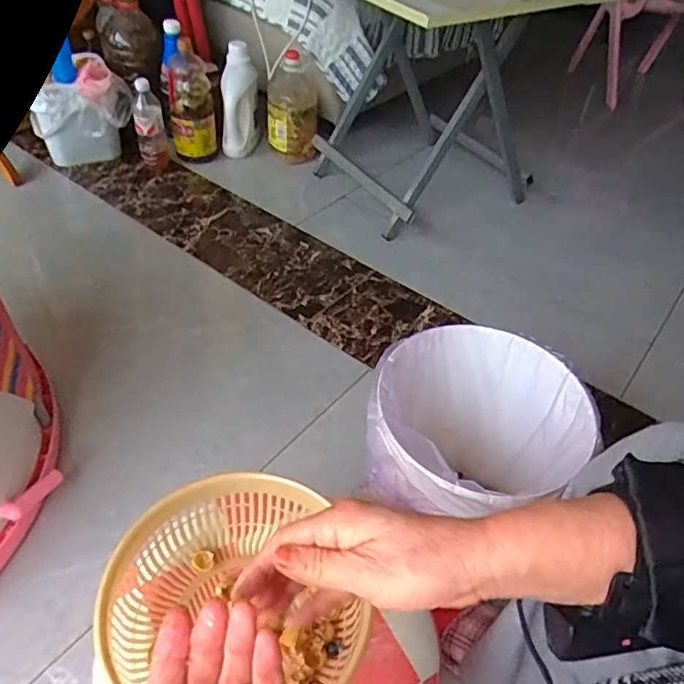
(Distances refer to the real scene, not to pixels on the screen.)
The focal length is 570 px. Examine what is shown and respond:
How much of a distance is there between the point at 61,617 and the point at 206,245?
0.788 meters

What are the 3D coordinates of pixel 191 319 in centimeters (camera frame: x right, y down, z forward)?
(-28.7, -4.2, 108.9)

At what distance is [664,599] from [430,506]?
0.999 ft

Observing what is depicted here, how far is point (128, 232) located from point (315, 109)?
55.8cm

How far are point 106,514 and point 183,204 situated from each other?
0.803 meters

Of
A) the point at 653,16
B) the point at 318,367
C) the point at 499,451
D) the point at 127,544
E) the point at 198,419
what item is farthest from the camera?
the point at 653,16

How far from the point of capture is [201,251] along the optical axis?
1.250 meters

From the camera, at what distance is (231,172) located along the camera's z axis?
58.23 inches

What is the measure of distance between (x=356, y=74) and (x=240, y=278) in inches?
25.12

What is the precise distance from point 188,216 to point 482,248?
0.709m

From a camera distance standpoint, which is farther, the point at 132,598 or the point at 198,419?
the point at 198,419

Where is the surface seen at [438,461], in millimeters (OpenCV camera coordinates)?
(100, 123, 590)

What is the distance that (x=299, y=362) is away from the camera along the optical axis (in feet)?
3.423

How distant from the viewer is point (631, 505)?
1.049ft

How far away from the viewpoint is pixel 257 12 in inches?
57.46

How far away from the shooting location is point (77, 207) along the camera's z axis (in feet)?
4.686

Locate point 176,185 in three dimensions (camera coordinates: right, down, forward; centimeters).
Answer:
(-41.1, -38.7, 142.0)

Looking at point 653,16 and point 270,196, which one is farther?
point 653,16

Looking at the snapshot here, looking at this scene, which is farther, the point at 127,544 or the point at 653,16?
the point at 653,16

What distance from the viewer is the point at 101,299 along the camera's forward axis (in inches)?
42.86

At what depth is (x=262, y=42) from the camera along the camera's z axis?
1.483 m

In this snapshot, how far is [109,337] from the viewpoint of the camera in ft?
3.418

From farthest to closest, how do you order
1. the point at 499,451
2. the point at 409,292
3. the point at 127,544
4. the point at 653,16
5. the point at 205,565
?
the point at 653,16 → the point at 409,292 → the point at 499,451 → the point at 205,565 → the point at 127,544
